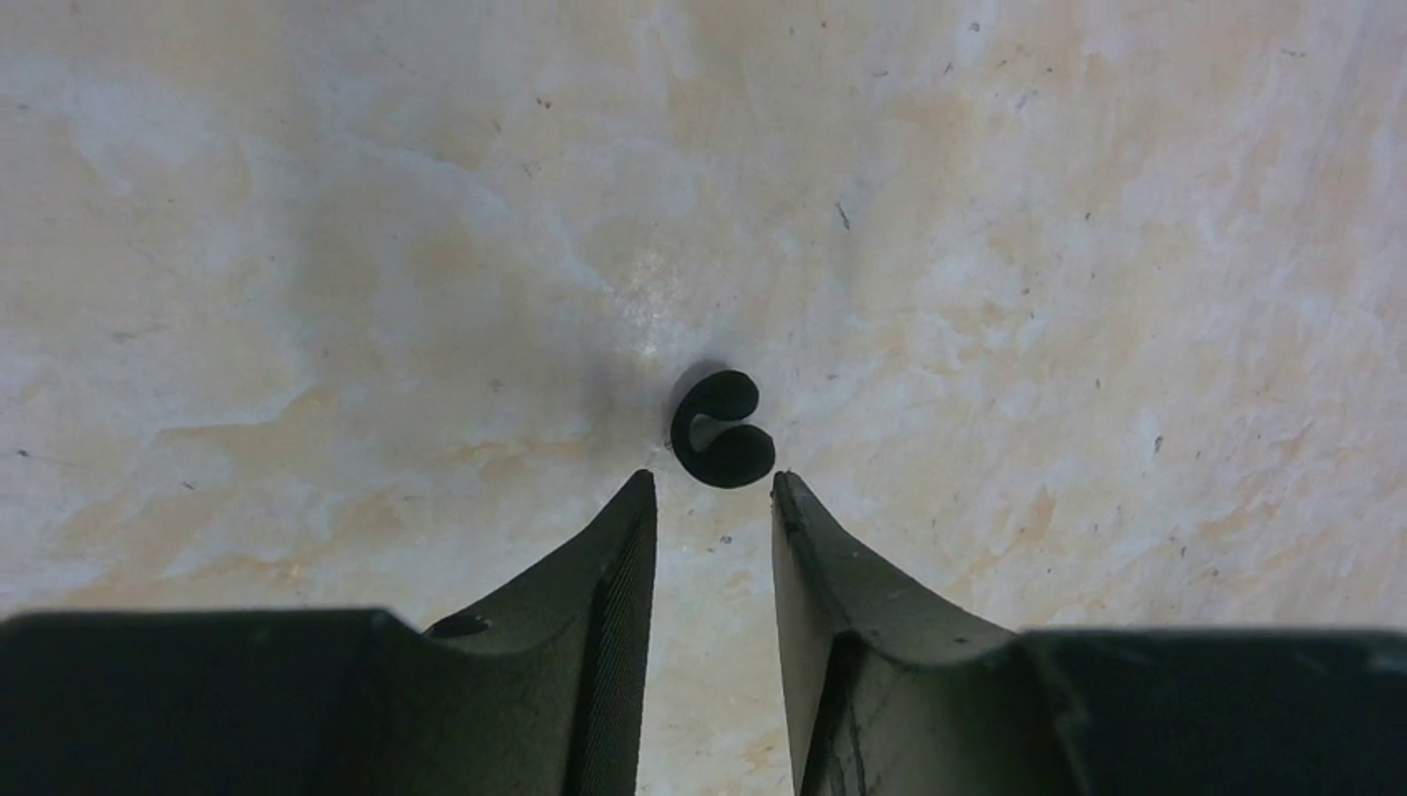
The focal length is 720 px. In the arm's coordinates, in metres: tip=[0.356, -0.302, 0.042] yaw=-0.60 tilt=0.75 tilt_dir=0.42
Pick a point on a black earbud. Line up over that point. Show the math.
Black earbud: at (735, 460)
Where the gripper would land: (679, 463)
Gap right in the picture ≈ 0.012 m
Gap up in the picture ≈ 0.000 m
Picture right, in the arm's axes = (cos(yaw), sin(yaw)) = (cos(-0.60), sin(-0.60)) = (0.825, -0.565)
Picture up, in the arm's axes = (-sin(yaw), cos(yaw)) = (0.565, 0.825)
Move = gap right · picture right + gap up · picture up = 0.012 · (0.825, -0.565) + 0.000 · (0.565, 0.825) = (0.010, -0.007) m
Target = tip + move = (0.356, -0.302) + (0.010, -0.007) = (0.366, -0.309) m
Length of the move = √(0.010² + (-0.007)²) = 0.012 m
Lined up to begin with (within 0.02 m)? 0.012 < 0.02, so yes
